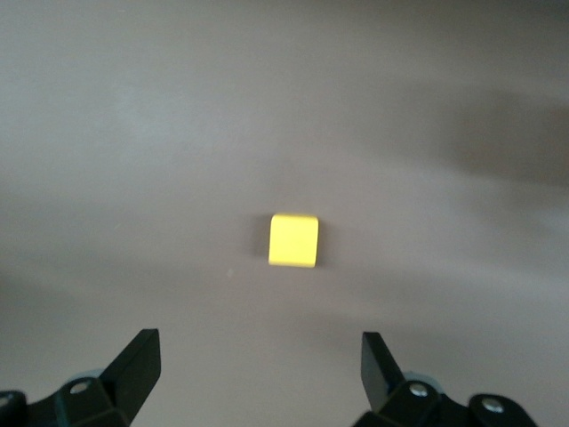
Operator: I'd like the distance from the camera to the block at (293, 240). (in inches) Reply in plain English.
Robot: Relative to the camera, the block at (293, 240) sits at a depth of 14.4 in.
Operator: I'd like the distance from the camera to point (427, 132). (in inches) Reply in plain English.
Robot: Relative to the camera, point (427, 132) sits at a depth of 15.4 in.
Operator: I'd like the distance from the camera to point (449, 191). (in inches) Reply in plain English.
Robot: Relative to the camera, point (449, 191) sits at a depth of 15.5 in.
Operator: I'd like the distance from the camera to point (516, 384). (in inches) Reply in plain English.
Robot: Relative to the camera, point (516, 384) sits at a depth of 16.0 in.
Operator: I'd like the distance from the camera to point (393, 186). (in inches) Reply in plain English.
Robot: Relative to the camera, point (393, 186) sits at a depth of 15.7 in.
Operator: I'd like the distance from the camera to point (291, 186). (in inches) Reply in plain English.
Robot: Relative to the camera, point (291, 186) sits at a depth of 15.9 in.
